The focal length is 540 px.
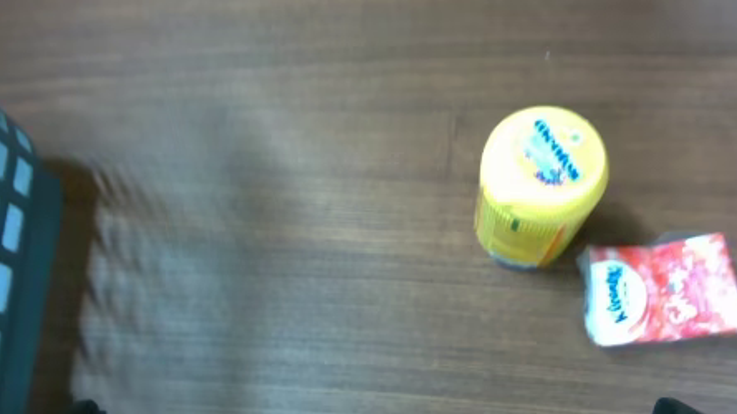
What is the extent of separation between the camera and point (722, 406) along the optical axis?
272 millimetres

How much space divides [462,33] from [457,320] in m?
0.21

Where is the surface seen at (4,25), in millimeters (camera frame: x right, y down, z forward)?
(-305, -151, 461)

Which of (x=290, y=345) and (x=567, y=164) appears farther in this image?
(x=290, y=345)

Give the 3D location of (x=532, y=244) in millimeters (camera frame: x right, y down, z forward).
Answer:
(83, 19, 270)

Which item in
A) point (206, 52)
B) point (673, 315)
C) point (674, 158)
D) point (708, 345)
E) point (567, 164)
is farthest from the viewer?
point (206, 52)

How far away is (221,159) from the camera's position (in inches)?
14.82

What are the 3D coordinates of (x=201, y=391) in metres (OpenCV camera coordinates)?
(-0.099, 0.110, 0.314)

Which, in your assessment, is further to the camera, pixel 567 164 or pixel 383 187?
pixel 383 187

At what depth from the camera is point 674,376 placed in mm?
281

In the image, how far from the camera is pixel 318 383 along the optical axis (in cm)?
30.7

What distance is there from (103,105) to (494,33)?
29.3 cm

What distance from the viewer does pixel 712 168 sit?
1.063ft

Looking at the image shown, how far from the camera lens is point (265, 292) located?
0.33 m

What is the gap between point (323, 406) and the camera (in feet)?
0.99

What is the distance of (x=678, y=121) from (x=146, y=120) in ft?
1.20

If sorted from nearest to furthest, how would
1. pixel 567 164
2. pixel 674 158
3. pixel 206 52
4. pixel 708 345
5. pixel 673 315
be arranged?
pixel 567 164
pixel 673 315
pixel 708 345
pixel 674 158
pixel 206 52

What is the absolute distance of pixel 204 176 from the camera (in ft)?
1.23

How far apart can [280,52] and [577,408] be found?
0.31 meters

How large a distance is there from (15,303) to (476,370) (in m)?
0.27

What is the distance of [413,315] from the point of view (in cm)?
31.4

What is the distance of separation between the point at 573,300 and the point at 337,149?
7.02 inches

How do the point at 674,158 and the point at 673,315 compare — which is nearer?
the point at 673,315
